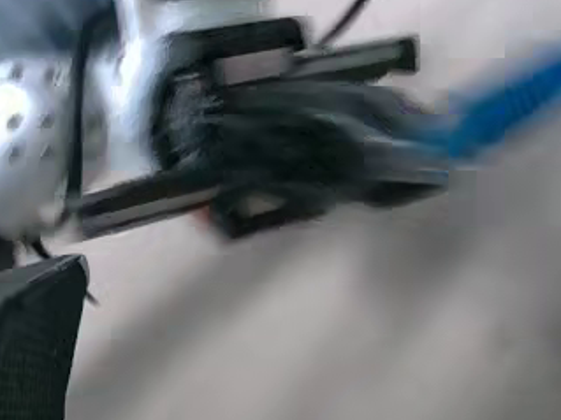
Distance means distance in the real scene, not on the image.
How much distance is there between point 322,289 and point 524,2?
7.09 inches

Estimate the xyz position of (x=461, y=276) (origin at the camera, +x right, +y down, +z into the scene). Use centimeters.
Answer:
(5.6, 2.1, 21.8)

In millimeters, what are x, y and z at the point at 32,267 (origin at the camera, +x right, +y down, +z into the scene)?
(-34, 8, 95)

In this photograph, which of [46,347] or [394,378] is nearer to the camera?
[46,347]

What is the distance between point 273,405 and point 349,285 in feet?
0.165

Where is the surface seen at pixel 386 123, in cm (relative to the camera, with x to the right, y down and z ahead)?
(2.3, -1.9, 15.1)

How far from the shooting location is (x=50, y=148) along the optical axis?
0.264 m

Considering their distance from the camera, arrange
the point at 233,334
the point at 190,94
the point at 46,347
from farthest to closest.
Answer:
the point at 233,334 > the point at 190,94 > the point at 46,347

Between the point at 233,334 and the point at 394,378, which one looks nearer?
the point at 394,378

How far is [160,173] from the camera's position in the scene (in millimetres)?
193

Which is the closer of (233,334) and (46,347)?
(46,347)

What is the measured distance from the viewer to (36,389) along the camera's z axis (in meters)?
0.081

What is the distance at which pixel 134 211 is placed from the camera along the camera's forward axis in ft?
0.624

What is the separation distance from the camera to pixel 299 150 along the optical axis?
16.5cm

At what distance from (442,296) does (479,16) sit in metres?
0.191

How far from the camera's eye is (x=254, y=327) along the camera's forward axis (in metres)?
0.271

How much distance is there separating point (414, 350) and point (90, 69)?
0.531 feet

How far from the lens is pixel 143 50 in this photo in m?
0.213

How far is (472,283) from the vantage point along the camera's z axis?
21.4 centimetres

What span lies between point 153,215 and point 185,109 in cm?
3.2

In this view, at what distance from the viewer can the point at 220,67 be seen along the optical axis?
19.9 centimetres

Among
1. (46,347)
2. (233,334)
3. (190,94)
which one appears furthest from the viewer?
(233,334)
